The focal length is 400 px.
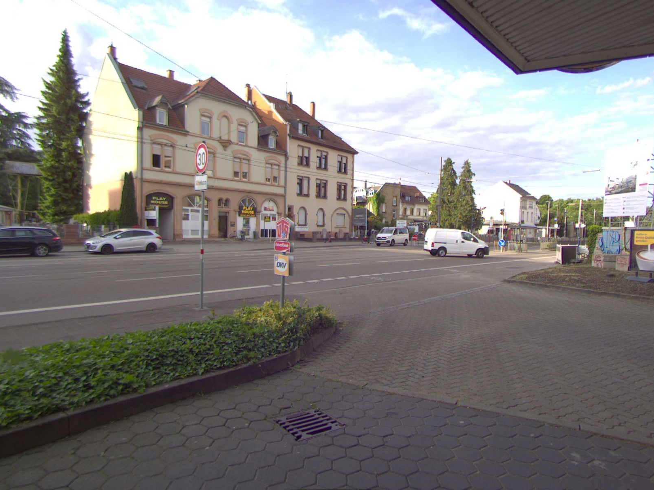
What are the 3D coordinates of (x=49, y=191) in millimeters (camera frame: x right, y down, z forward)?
(-26743, -4939, 39442)

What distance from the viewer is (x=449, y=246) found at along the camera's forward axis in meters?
27.1

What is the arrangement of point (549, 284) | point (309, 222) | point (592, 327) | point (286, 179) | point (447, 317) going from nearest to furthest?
point (592, 327), point (447, 317), point (549, 284), point (286, 179), point (309, 222)

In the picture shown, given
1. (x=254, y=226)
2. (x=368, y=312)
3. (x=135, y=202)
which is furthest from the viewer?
(x=254, y=226)

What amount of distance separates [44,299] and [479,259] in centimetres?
2113

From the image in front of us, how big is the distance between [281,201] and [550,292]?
119 ft

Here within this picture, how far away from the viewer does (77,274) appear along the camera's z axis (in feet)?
42.2

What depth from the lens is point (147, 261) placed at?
17.5 metres

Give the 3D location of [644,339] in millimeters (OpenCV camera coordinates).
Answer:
(4675, 1339, 5804)

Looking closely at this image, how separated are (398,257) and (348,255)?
288 cm

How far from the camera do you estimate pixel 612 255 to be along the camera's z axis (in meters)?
17.3

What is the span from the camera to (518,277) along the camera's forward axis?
1324cm

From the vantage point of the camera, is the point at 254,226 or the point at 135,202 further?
the point at 254,226

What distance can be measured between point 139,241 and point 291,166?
22892 mm

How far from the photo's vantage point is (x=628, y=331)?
6.35m

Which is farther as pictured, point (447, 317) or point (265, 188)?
point (265, 188)

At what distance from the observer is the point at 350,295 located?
10648 millimetres

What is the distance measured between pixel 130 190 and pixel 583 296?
31.8m

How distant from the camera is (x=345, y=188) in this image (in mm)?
52831

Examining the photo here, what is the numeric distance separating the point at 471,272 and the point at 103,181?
33.8 meters

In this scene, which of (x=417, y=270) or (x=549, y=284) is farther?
(x=417, y=270)

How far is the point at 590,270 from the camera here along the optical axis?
45.7 ft

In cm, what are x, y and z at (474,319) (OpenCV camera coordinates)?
(282, 136, 761)
